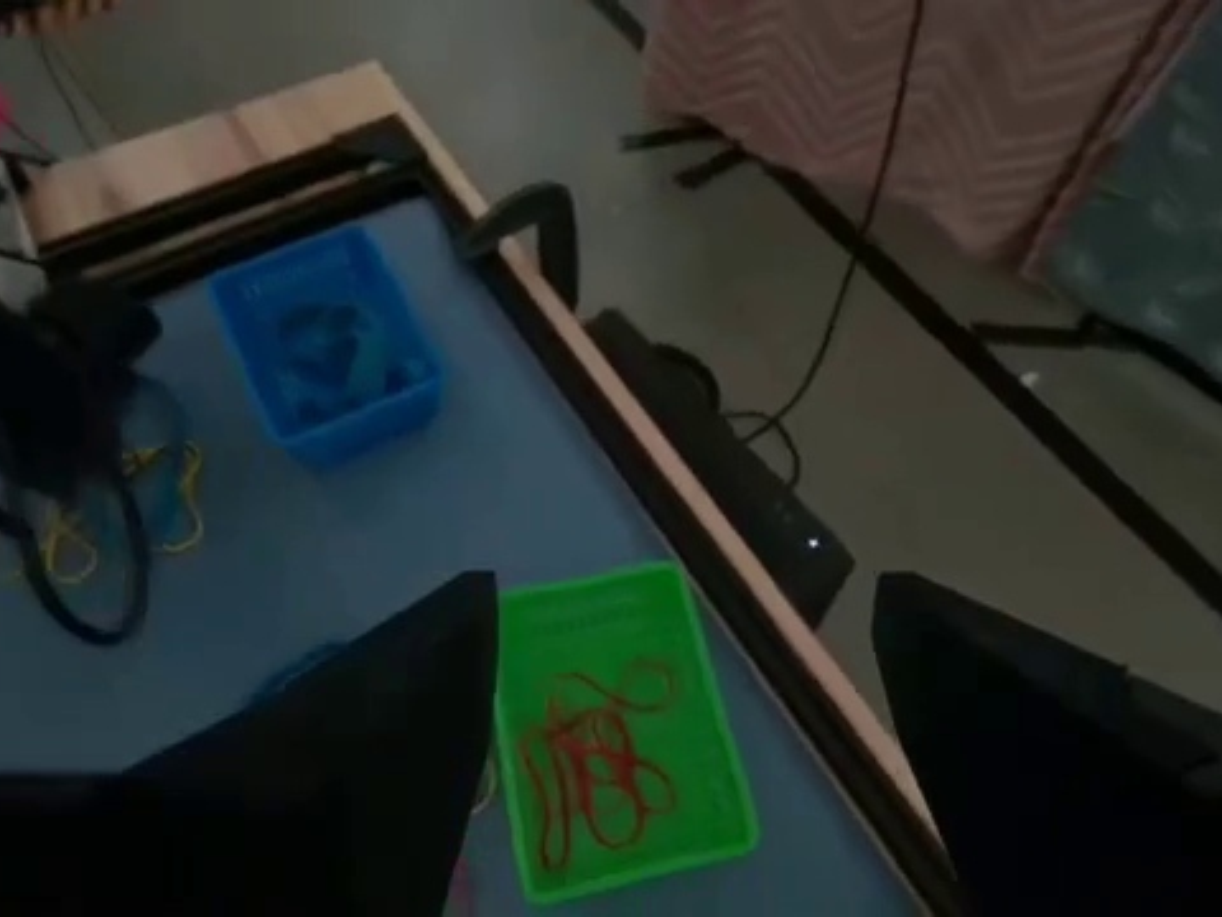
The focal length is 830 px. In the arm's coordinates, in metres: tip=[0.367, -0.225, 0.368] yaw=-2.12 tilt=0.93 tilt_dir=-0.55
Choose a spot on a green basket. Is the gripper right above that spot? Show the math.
Green basket: at (586, 625)
Spot straight below the gripper: (635, 876)
Offset right in the image ≈ -0.026 m
Offset up in the image ≈ 0.134 m
Image right, in the arm's axes = (cos(yaw), sin(yaw)) = (cos(-2.12), sin(-2.12)) = (-0.522, -0.853)
Image up, in the arm's axes = (-sin(yaw), cos(yaw)) = (0.853, -0.522)
Move = offset right × image right + offset up × image up = -0.026 × (-0.522, -0.853) + 0.134 × (0.853, -0.522) = (0.128, -0.048) m
Goal = tip + move = (0.367, -0.225) + (0.128, -0.048) = (0.495, -0.273) m
Length of the move = √(0.128² + (-0.048)²) = 0.137 m
Lined up (within 0.02 m)? 0.137 ≥ 0.02, so no
